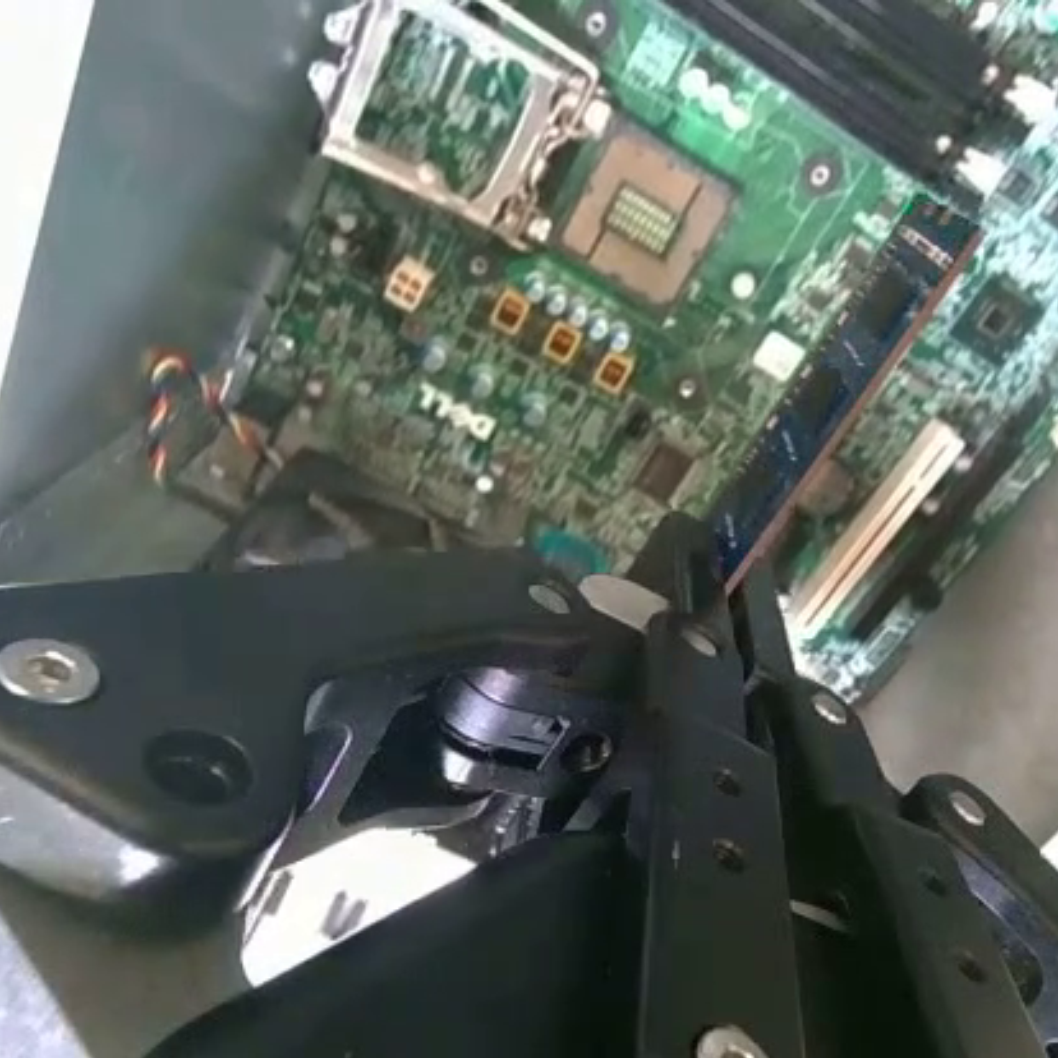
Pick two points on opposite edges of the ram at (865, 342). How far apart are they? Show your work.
True span ~ 5.7 cm
Edge pixels: (720, 557), (952, 214)
Span in the image = sqrt((952 - 720)**2 + (557 - 214)**2) = 414 px
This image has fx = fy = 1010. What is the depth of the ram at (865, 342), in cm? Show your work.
Distance = focal length * true span / span in the image = 1010 * 5.7 / 414 = 13.9 cm
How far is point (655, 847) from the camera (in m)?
0.079
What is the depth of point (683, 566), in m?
0.148
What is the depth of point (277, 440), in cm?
30.9
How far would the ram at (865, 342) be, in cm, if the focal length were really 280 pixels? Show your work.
Distance = focal length * true span / span in the image = 280 * 5.7 / 414 = 3.9 cm
